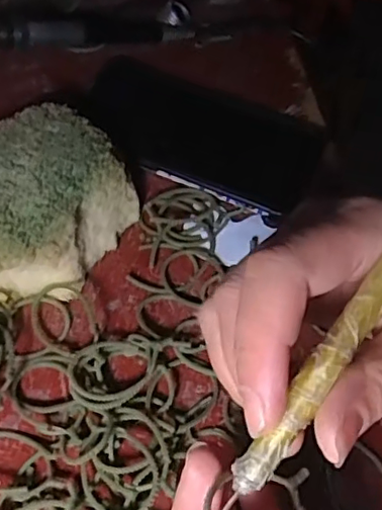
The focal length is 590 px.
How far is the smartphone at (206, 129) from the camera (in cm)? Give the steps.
Edge pixels: (90, 91), (313, 181)
Real size across the line of sight ≈ 15.7 cm
Size in pixels = √((313 - 90)² + (181 - 91)²) = 240 px
Depth = focal length × real size / size in pixels = 590 × 15.7 / 240 = 38.6 cm
